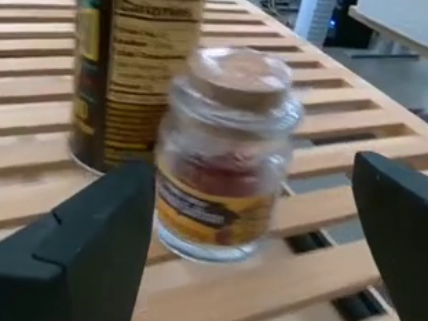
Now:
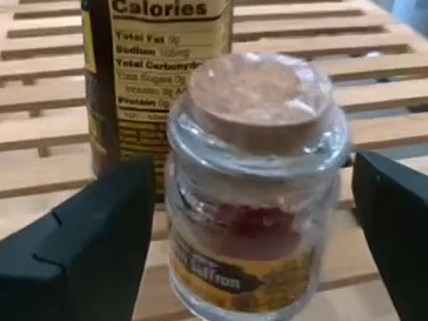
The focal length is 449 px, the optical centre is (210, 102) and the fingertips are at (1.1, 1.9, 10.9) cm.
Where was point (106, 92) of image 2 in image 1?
[99, 78]
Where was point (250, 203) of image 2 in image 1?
[233, 151]
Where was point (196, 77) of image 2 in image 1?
[194, 58]
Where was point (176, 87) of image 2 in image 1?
[160, 74]
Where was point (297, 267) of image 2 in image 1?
[264, 206]
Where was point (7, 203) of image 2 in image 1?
out of view
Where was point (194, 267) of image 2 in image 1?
[183, 209]
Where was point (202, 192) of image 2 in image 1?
[197, 143]
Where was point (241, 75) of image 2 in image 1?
[226, 58]
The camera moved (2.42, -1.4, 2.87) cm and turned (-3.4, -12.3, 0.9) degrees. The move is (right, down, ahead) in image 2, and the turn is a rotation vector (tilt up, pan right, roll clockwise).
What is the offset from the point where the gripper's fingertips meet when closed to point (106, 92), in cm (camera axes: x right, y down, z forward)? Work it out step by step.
In image 1: (99, 78)
Lens distortion: small
Corrected for the turn = (99, 78) rotated by (3.4, 12.3, -0.9) degrees = (197, 53)
Parallax in x = 197 - 106 = 91 px
Pixels from centre = 197 - 210 = -13 px
Depth = (focal length × move right - pixels from centre × move ahead) / parallax = (449 × 2.42 - (-13) × 2.87) / 91 = (1086.58 - (-37.31)) / 91 = 1123.89 / 91 = 12.4 cm
Right of the camera = (x - centre x) × depth / focal length = (106 - 210) × 12.4 / 449 = -2.9 cm
Down from the camera = (y - centre y) × depth / focal length = (92 - 102) × 12.4 / 449 = -0.3 cm
From the fingertips = (right, down, depth) - fingertips = (-2.9, -0.3, 12.4) - (1.1, 1.9, 10.9) = (-4.0, -2.2, 1.5) cm
Between the fingers? no
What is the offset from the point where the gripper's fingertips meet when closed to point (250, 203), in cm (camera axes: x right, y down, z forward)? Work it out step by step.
In image 1: (233, 151)
Lens distortion: small
Corrected for the turn = (233, 151) rotated by (3.4, 12.3, -0.9) degrees = (333, 124)
Parallax in x = 333 - 250 = 83 px
Pixels from centre = 333 - 210 = 123 px
Depth = (focal length × move right - pixels from centre × move ahead) / parallax = (449 × 2.42 - 123 × 2.87) / 83 = (1086.58 - 353.01) / 83 = 733.57 / 83 = 8.8 cm
Right of the camera = (x - centre x) × depth / focal length = (250 - 210) × 8.8 / 449 = 0.8 cm
Down from the camera = (y - centre y) × depth / focal length = (203 - 102) × 8.8 / 449 = 2.0 cm
From the fingertips = (right, down, depth) - fingertips = (0.8, 2.0, 8.8) - (1.1, 1.9, 10.9) = (-0.3, 0.1, -2.1) cm
Between the fingers? yes
